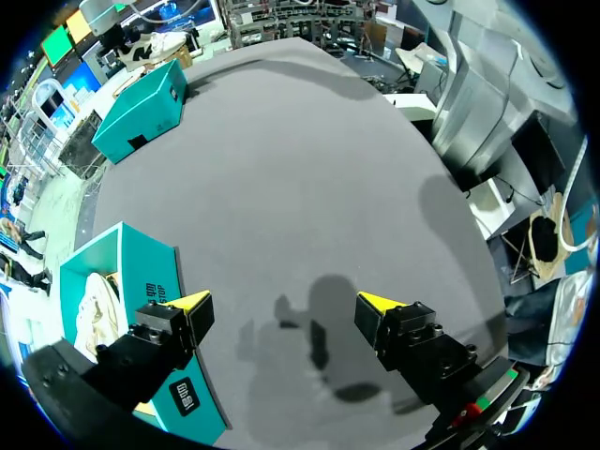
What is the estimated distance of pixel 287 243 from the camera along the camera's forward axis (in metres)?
0.322

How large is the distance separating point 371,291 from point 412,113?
902 mm

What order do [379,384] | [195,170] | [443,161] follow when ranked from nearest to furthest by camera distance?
[379,384]
[195,170]
[443,161]

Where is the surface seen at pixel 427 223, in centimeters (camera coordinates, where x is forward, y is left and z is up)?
(31.1, -25.3, 0.2)

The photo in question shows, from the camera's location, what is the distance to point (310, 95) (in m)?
0.466

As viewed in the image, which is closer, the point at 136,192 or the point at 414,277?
the point at 414,277

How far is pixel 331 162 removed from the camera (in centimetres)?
37.3

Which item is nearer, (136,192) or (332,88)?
(136,192)

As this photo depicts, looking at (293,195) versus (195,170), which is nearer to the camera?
(293,195)

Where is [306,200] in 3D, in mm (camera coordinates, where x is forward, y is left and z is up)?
(347, -22, 43)

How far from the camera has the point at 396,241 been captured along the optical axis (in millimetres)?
306

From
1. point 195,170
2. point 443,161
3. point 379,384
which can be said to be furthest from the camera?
point 443,161

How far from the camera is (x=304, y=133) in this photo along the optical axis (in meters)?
0.408

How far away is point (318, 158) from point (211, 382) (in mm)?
466

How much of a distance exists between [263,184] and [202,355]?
33.5 cm

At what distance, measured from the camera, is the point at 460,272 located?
0.885 feet

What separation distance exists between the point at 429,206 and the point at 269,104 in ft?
1.511

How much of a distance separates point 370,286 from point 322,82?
57.8cm

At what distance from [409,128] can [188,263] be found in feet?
1.916

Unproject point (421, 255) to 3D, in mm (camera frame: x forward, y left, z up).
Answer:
(292, -224, -54)

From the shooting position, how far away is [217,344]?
26.6 centimetres

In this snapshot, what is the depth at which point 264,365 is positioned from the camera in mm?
251

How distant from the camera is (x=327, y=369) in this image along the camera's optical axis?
24.2 centimetres
